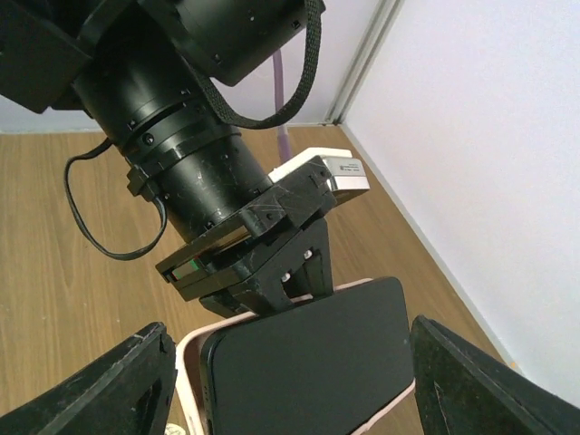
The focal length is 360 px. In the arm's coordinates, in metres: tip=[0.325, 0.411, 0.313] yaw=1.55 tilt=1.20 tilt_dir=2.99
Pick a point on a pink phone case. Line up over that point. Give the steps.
Pink phone case: pixel (188, 384)
Where the gripper would land: (244, 400)
Gap right in the image ≈ -0.022 m
Gap up in the image ≈ 0.005 m
Image right, in the arm's axes = (cos(yaw), sin(yaw)) = (cos(1.55), sin(1.55)) = (0.021, 1.000)
Image up, in the arm's axes = (-sin(yaw), cos(yaw)) = (-1.000, 0.021)
Move = gap right × image right + gap up × image up = -0.022 × (0.021, 1.000) + 0.005 × (-1.000, 0.021) = (-0.005, -0.022) m
Goal = tip + move = (0.325, 0.411) + (-0.005, -0.022) = (0.320, 0.389) m
Distance to move = √((-0.005)² + (-0.022)²) = 0.023 m
Lined up before the move (within 0.02 m)? 0.023 ≥ 0.02, so no
